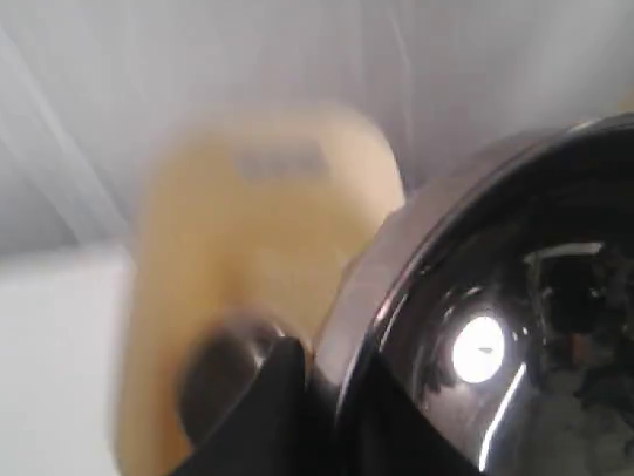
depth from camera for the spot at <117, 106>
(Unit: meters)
It's 0.522 m away.
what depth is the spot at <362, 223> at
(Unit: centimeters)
The spot at <362, 223> sits about 47.1 cm away.
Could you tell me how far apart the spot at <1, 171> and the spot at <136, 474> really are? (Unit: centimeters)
The distance is about 38.5 cm.
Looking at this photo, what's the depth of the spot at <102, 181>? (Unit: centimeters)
59.2 cm, roughly.
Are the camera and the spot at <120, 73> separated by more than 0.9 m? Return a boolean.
false
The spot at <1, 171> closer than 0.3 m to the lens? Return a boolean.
false
